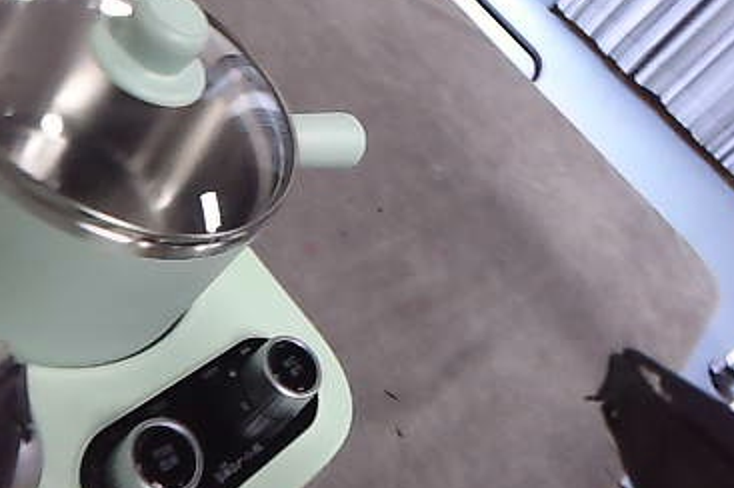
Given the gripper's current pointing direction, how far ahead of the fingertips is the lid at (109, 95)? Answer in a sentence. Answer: The lid at (109, 95) lies ahead of the gripper tips, along the gripper axis, by 231 mm.
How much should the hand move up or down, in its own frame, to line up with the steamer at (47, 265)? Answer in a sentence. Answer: The TCP, moving up or down in the gripper's frame to center on the steamer at (47, 265), needs to go 77 mm down.
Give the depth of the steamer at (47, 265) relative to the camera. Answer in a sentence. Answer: The distance from the camera to the steamer at (47, 265) is 327 mm.
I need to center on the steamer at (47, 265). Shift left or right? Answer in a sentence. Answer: To bring the tool in line with the steamer at (47, 265), nudge it left.
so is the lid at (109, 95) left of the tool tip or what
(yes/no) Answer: Yes
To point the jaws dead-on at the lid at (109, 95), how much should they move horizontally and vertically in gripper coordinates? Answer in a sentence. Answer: In gripper coordinates, pointing the fingers straight at the lid at (109, 95) calls for a shift of 82 mm left and 26 mm down.
